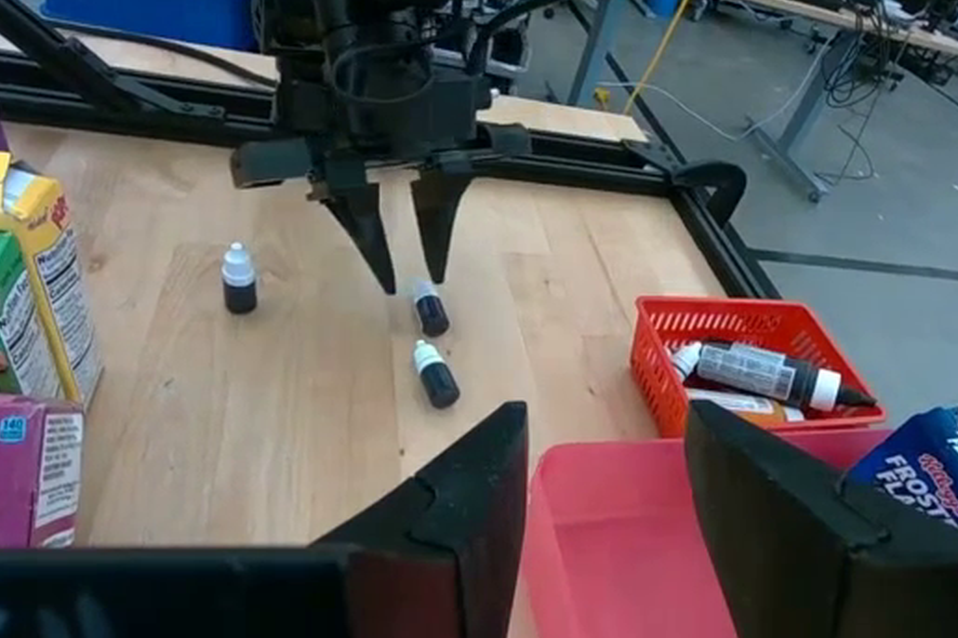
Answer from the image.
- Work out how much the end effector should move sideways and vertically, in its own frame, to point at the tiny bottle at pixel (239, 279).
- left: 198 mm, down: 49 mm
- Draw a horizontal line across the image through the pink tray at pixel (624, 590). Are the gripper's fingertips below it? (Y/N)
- N
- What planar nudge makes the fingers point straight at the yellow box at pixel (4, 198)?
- left: 220 mm, up: 19 mm
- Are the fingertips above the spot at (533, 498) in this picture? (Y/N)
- Y
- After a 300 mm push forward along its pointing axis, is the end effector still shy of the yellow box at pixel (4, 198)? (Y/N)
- N
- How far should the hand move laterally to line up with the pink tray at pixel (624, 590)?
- right: 31 mm
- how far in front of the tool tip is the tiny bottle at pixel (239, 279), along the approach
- approximately 255 mm
